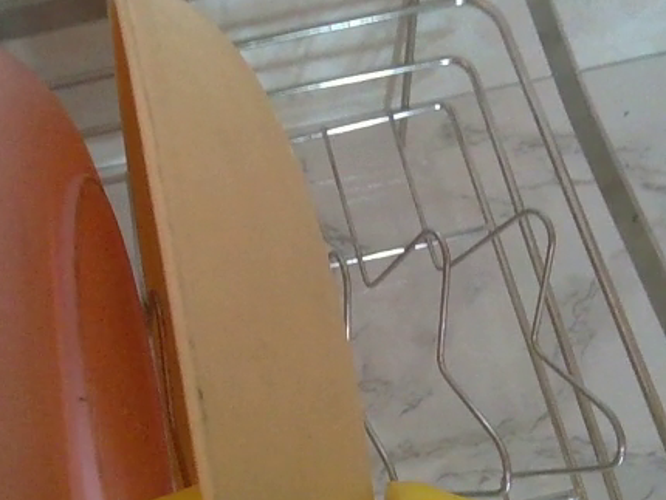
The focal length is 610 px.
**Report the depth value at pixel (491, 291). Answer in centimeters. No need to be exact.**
Along the camera's viewing axis, pixel (491, 291) is 27 centimeters out.

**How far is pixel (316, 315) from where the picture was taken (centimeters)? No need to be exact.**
Pixel (316, 315) sits 8 centimeters from the camera.

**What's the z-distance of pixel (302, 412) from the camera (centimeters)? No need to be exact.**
From the viewpoint of this photo, pixel (302, 412) is 8 centimeters away.

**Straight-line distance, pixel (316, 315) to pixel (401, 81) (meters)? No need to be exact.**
The vector from pixel (316, 315) to pixel (401, 81) has a length of 0.21 meters.

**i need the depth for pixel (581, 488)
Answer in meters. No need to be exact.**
Measured from the camera, pixel (581, 488) is 0.25 meters away.

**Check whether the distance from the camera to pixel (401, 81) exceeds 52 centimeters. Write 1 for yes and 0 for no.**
0

